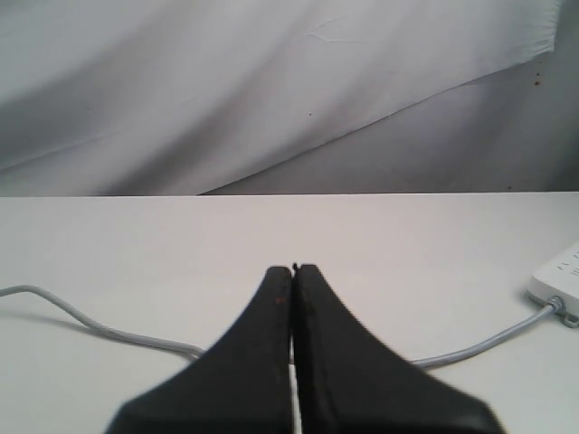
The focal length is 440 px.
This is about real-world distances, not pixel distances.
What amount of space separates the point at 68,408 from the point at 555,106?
1.089 m

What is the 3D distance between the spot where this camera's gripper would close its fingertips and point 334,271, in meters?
0.409

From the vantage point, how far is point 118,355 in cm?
39.1

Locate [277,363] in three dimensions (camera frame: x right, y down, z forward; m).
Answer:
(-0.002, 0.026, 0.070)

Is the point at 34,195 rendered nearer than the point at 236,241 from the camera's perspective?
No

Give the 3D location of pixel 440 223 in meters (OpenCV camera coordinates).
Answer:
(0.220, 0.039, 0.648)

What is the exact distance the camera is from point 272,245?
1.878 ft

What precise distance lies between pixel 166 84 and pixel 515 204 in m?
0.641

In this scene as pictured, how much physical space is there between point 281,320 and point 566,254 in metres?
0.546

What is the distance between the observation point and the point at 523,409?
354mm

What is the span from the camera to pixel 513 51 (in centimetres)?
94.5

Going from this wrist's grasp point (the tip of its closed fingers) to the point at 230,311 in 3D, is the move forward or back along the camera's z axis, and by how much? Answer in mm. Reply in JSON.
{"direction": "forward", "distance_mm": 330}

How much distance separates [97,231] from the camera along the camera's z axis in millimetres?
595

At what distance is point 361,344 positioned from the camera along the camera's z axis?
78 millimetres

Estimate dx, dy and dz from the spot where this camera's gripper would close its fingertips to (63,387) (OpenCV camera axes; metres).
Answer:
(-0.180, 0.120, 0.239)

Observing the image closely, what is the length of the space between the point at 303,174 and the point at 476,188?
0.435 meters

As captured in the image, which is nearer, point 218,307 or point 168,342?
point 168,342

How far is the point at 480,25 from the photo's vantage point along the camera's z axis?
910 mm

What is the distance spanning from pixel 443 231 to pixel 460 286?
0.133 metres

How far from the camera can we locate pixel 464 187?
3.533ft

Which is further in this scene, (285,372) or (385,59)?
(385,59)

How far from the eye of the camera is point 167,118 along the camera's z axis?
33.82 inches

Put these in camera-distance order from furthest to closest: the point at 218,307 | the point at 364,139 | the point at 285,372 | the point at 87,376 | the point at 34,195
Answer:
the point at 364,139 > the point at 34,195 > the point at 218,307 > the point at 87,376 > the point at 285,372

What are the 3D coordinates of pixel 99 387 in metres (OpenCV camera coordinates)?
(-0.151, 0.152, 0.359)

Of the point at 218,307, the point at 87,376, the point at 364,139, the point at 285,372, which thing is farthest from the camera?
the point at 364,139

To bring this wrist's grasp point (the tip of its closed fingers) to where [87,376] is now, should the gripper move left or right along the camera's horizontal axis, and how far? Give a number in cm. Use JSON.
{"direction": "left", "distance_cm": 16.6}

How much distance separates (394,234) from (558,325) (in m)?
0.218
